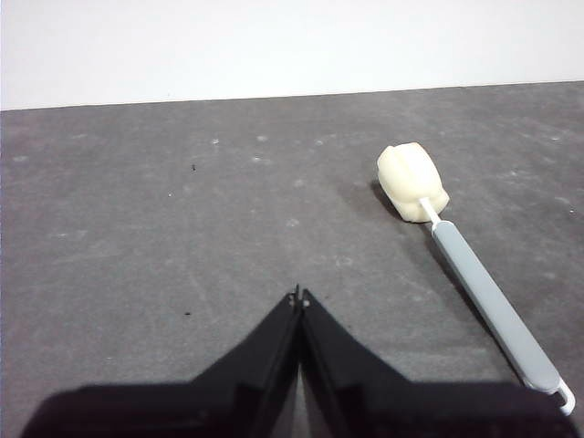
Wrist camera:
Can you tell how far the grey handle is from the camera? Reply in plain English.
Estimated at 9.8 in.

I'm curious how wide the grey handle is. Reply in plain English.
Around 0.8 in, I'd say.

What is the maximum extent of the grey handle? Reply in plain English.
I'd put the grey handle at 5.8 in.

